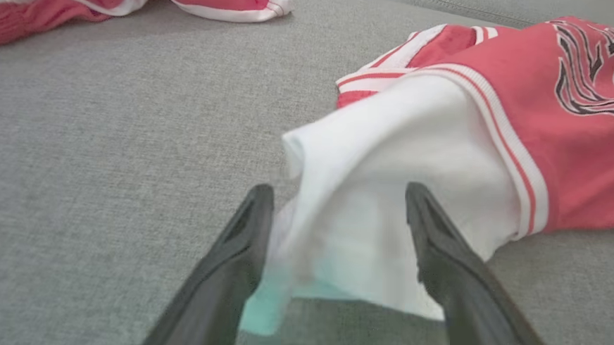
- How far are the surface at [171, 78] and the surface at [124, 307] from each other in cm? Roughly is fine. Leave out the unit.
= 12
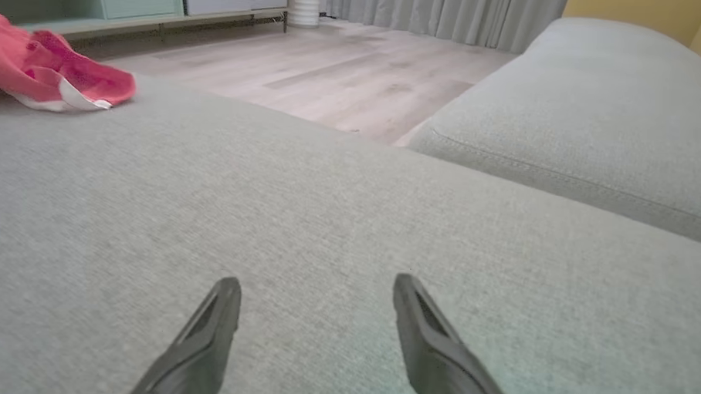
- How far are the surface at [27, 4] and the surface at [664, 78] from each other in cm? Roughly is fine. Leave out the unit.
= 230
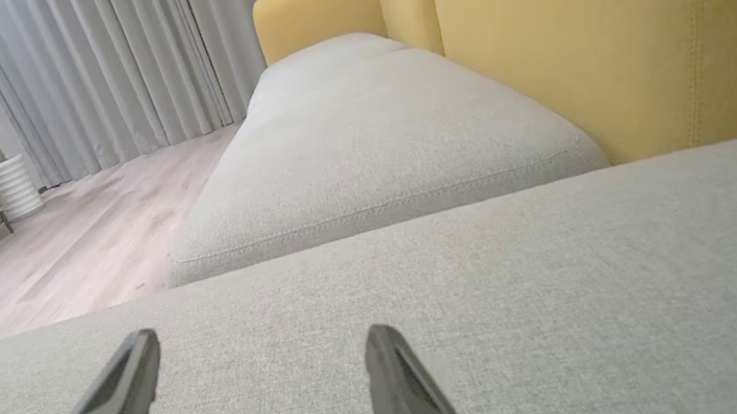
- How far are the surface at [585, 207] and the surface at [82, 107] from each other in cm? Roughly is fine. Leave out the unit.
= 397
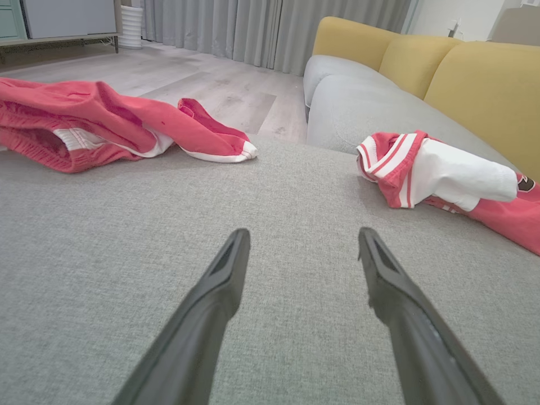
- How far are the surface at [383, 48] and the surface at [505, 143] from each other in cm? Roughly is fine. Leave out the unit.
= 203
